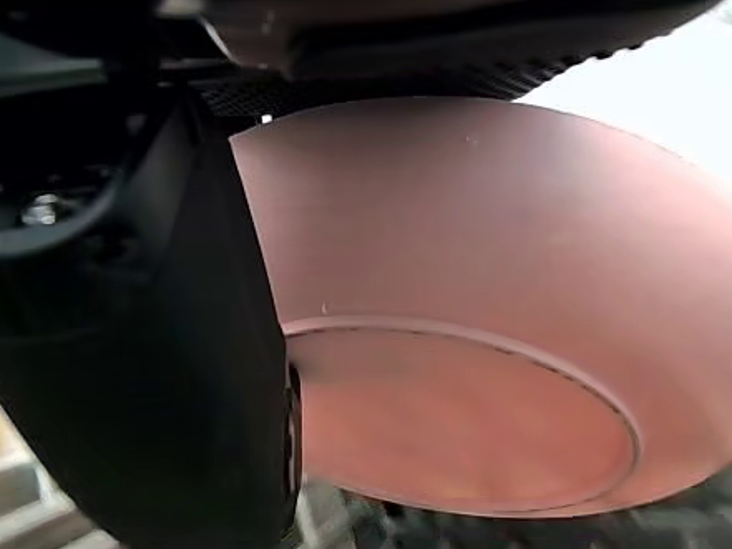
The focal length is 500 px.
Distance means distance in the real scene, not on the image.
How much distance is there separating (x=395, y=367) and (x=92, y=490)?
8.5 centimetres

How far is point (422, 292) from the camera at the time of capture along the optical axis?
99 millimetres

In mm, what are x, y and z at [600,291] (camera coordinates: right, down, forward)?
(46, 3, 102)

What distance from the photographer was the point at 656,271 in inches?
4.12

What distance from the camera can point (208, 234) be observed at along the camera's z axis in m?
0.062

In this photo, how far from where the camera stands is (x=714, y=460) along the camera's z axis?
5.37 inches

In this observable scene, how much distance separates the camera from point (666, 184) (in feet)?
0.336

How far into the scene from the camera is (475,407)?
15.1cm

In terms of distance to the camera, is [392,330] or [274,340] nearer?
[274,340]

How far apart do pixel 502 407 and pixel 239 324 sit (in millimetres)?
102

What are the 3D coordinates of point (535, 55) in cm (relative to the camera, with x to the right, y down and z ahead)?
(2.1, -2.7, 6.1)

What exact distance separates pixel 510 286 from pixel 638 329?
3.1 centimetres

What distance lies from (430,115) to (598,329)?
0.181 feet

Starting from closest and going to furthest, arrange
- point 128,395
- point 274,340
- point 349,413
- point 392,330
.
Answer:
point 128,395 → point 274,340 → point 392,330 → point 349,413

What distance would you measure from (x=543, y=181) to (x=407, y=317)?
0.121 ft

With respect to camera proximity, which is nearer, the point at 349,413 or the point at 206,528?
the point at 206,528

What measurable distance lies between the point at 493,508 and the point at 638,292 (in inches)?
4.69

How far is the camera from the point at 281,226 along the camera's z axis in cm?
10.1

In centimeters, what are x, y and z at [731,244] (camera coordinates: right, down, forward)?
(7.5, -0.6, 10.7)

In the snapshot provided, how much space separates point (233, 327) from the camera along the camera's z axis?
6.8 cm

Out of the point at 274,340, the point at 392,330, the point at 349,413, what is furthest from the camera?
the point at 349,413

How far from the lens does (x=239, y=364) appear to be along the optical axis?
0.070m

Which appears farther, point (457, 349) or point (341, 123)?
point (457, 349)
